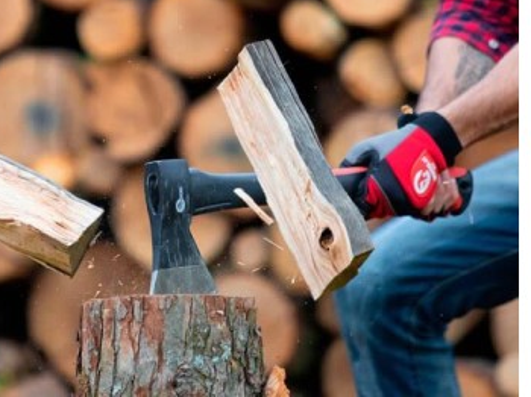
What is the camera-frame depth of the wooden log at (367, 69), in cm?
949.2
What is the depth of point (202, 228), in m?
9.641
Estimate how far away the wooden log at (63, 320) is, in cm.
973.4
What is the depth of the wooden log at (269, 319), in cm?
961.9
